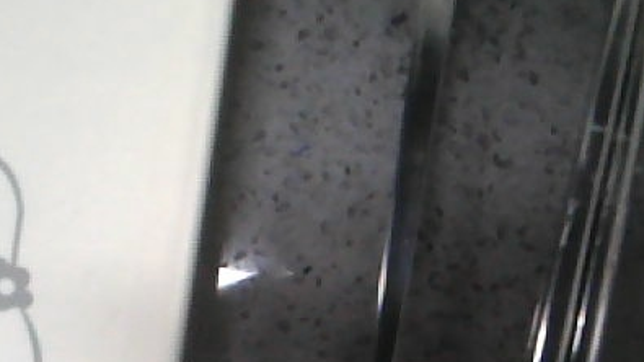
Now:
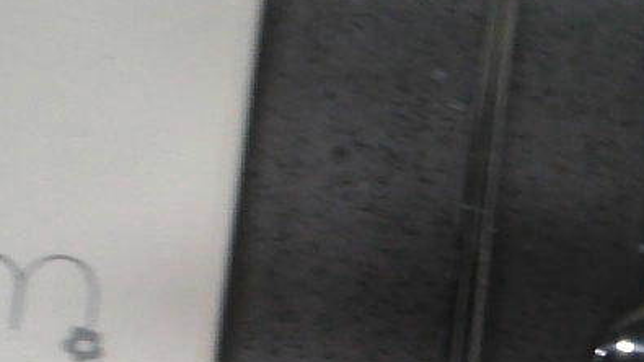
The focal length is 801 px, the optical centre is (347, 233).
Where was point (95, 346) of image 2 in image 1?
[21, 289]
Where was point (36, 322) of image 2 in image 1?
out of view
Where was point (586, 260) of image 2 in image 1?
out of view
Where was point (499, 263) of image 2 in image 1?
out of view
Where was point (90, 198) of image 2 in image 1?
[19, 70]
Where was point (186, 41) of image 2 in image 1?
out of view
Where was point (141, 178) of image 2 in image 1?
[92, 45]
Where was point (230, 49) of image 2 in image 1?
out of view
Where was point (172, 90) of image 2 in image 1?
out of view
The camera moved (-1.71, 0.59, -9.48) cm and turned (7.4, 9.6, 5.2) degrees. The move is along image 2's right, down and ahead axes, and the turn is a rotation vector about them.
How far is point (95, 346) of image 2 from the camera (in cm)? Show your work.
In image 1: (21, 289)
Lens distortion: small
With the camera's turn undone = (21, 289) rotated by (-7.4, -9.6, -5.2) degrees = (-145, 444)
Shift in x = -145 - 95 = -240 px
Pixels from centre = -145 - 347 = -492 px
Depth = (focal length × move right - pixels from centre × move ahead) / shift = (801 × (-1.71) - (-492) × (-9.48)) / (-240) = (-1369.71 - 4664.16) / (-240) = -6033.87 / (-240) = 25.1 cm
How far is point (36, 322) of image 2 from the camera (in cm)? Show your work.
In image 1: out of view, so can't triangulate
Estimated depth ≈ 24.9 cm
